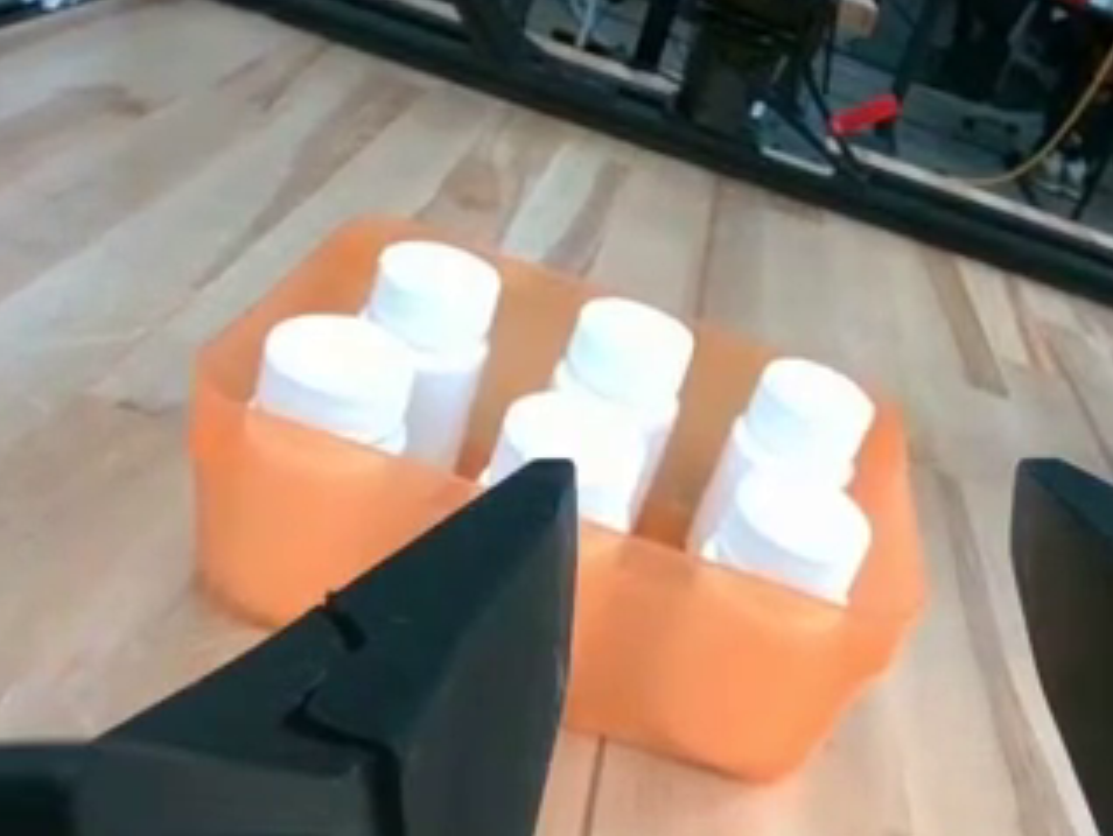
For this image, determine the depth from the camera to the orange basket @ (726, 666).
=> The depth is 0.272 m.
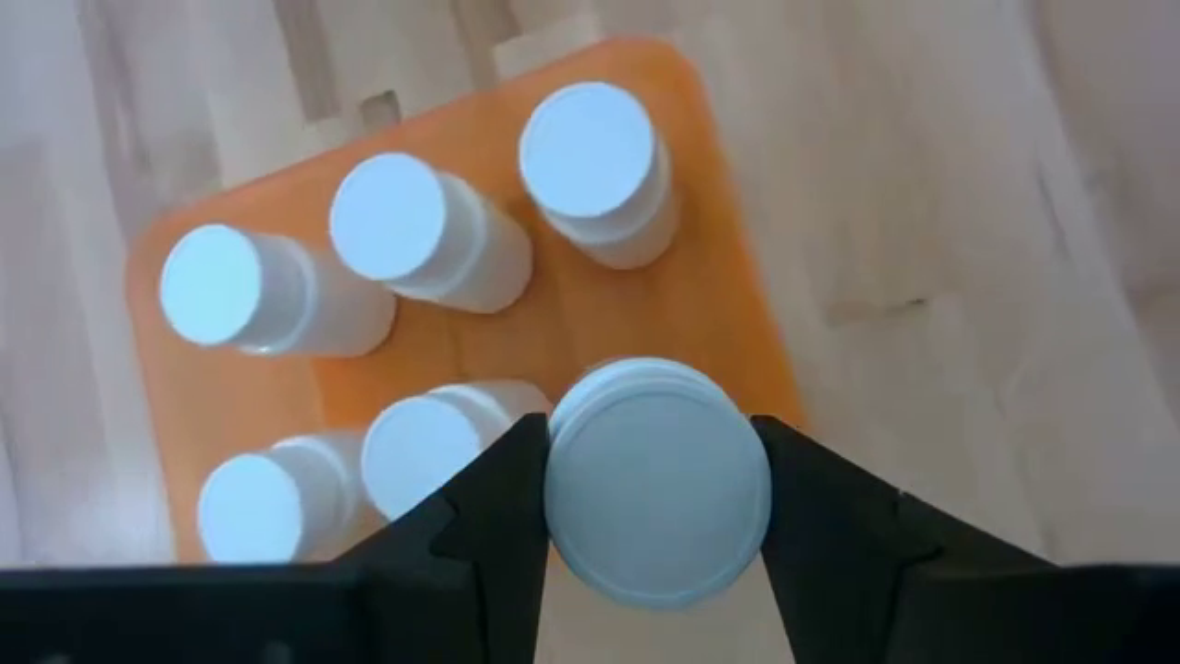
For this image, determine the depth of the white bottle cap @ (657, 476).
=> The depth is 0.092 m.
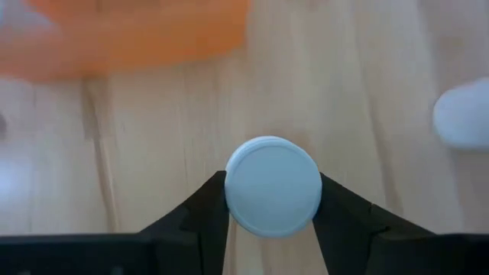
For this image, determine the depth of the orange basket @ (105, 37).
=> The depth is 0.180 m.
